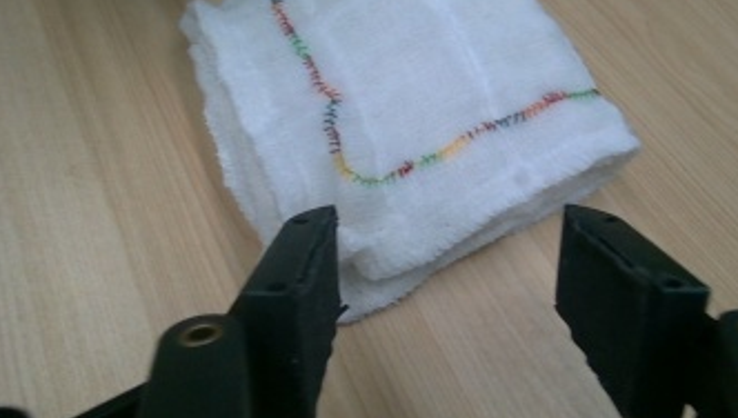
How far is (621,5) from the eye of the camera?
255mm

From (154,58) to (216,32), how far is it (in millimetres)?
42

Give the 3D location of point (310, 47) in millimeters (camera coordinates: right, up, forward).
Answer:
(-21, 58, 175)

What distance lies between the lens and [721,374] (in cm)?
5.9

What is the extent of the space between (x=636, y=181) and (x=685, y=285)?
150 mm

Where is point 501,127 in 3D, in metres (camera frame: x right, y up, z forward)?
(0.047, 0.029, 0.166)

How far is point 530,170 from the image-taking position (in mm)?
163

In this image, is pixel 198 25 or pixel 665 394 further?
pixel 198 25

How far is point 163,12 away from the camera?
0.215m

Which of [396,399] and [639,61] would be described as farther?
[639,61]

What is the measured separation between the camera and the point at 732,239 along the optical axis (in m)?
0.188

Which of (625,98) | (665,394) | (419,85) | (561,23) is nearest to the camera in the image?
(665,394)

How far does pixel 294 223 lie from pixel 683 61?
0.790 feet

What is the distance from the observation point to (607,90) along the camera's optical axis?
221 millimetres

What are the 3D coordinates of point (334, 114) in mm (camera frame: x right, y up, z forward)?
(-11, 31, 162)

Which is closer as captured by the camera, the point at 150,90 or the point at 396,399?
the point at 396,399

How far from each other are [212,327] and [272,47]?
0.420 ft

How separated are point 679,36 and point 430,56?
0.166m

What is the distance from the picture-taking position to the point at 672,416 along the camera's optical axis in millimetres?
72

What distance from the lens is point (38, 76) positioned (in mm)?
192

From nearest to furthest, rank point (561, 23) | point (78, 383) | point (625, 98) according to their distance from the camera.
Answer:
point (78, 383) < point (625, 98) < point (561, 23)

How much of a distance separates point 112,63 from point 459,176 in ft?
0.476

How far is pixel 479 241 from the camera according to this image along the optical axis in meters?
0.168
